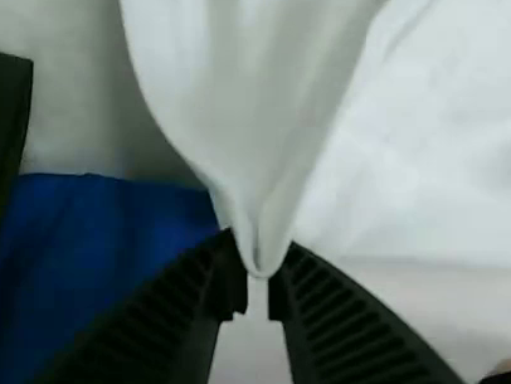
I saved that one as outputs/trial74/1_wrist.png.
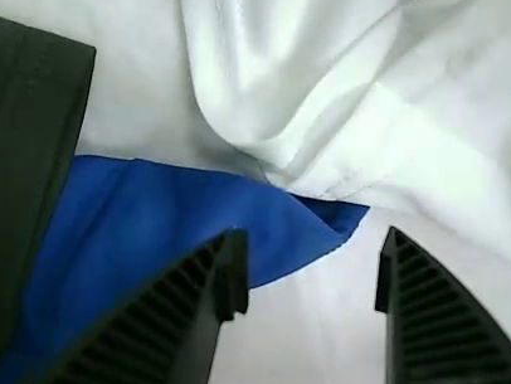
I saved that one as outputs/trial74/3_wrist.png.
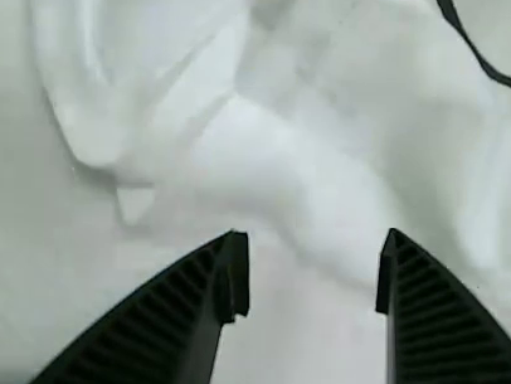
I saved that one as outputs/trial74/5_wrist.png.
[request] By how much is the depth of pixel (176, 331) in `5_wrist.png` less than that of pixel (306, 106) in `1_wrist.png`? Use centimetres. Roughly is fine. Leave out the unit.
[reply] 3
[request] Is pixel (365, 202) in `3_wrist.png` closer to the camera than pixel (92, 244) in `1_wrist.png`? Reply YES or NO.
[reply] NO
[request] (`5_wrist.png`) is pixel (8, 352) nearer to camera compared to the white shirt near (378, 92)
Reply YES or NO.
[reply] NO
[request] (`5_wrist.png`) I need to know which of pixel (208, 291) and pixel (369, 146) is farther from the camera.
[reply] pixel (369, 146)
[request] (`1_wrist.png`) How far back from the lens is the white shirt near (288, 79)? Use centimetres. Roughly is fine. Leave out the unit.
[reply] 13
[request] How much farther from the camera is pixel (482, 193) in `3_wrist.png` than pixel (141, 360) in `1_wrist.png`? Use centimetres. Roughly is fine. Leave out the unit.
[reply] 8
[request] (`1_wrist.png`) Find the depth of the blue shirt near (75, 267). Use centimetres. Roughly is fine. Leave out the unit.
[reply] 15
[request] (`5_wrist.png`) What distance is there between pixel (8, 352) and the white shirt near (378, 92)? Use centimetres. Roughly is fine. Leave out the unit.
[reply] 14
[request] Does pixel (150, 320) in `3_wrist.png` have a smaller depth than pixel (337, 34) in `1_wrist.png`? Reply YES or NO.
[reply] YES
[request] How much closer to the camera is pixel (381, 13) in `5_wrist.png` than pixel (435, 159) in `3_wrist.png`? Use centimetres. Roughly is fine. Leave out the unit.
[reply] 3
